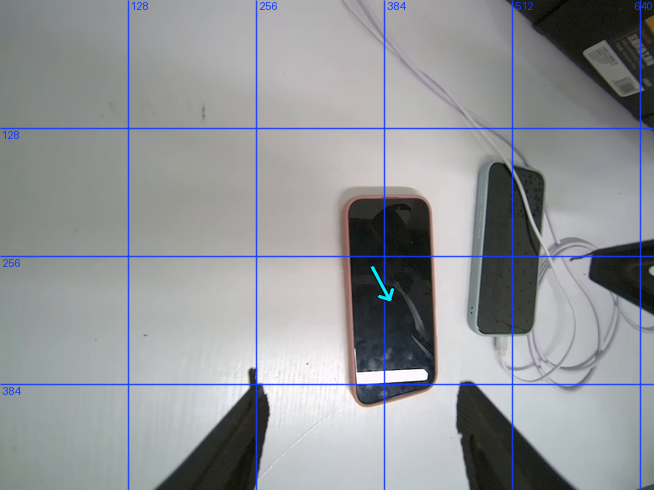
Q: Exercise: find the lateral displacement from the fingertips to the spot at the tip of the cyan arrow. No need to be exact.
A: 19mm right
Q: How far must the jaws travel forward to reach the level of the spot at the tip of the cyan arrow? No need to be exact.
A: 110mm
